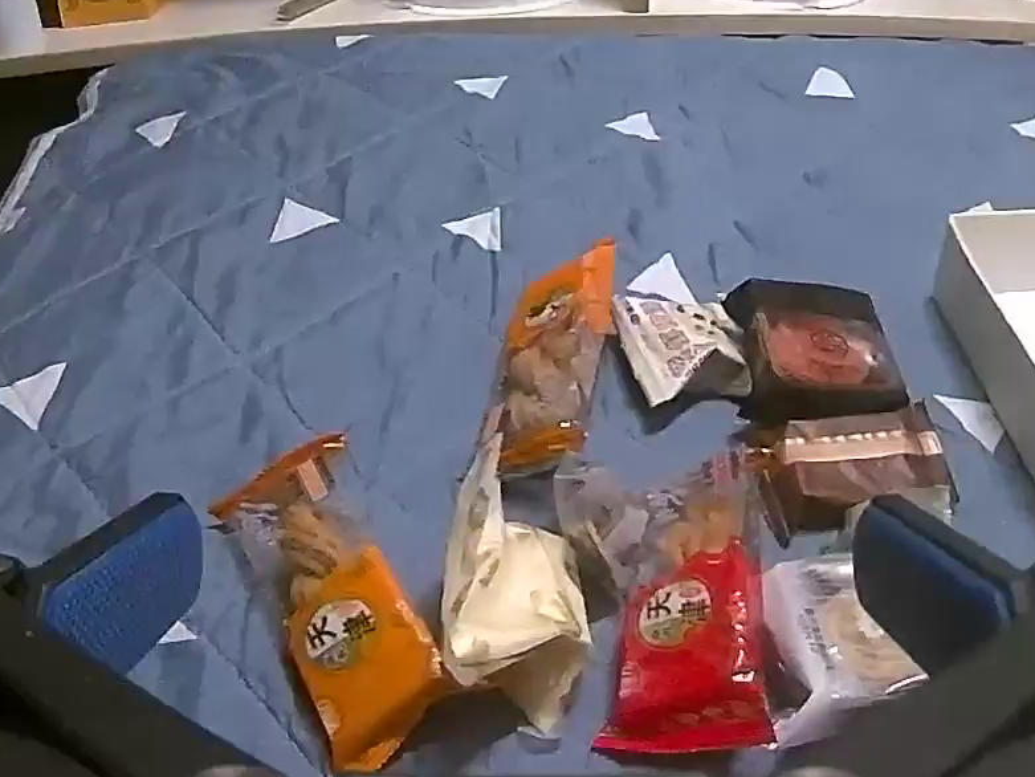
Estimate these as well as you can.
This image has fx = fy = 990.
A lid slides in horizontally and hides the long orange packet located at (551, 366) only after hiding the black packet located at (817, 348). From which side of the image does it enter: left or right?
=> Right
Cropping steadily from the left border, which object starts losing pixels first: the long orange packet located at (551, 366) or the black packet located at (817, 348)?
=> The long orange packet
